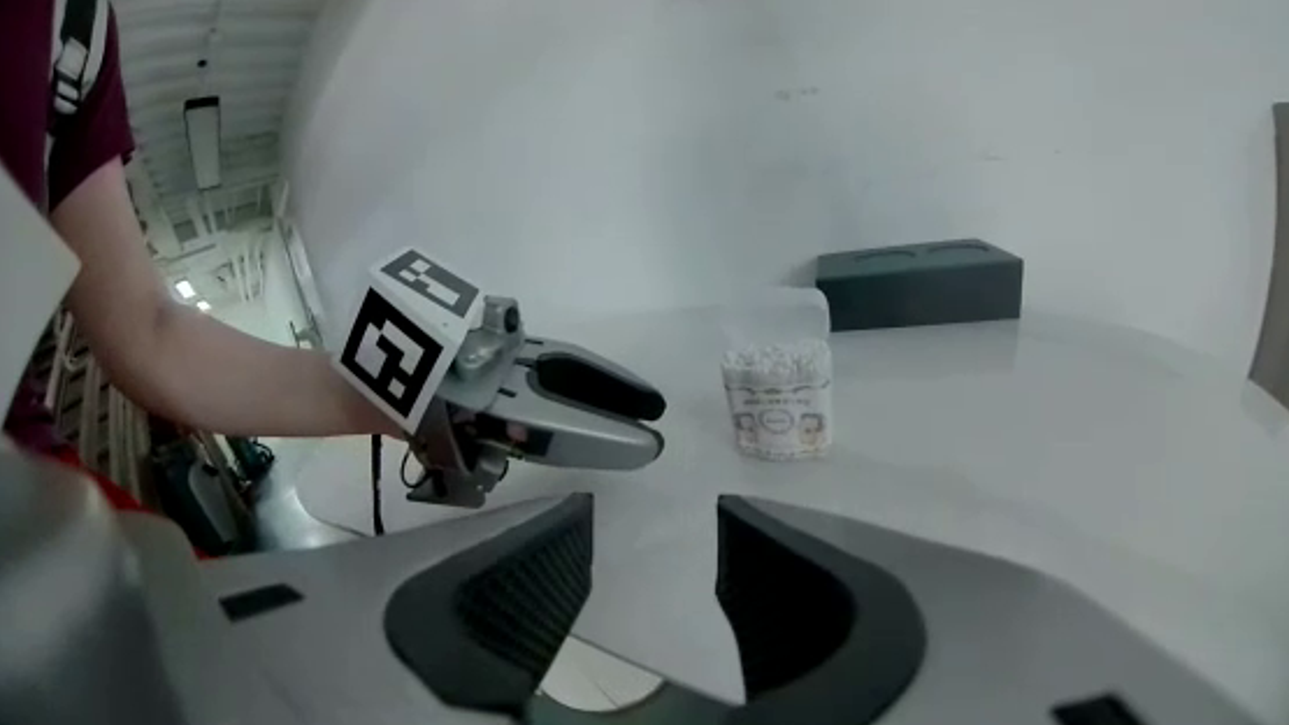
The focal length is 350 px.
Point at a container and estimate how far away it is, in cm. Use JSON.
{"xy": [781, 400], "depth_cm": 20.7}
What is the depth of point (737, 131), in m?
0.494
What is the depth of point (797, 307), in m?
0.218
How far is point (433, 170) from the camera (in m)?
0.860
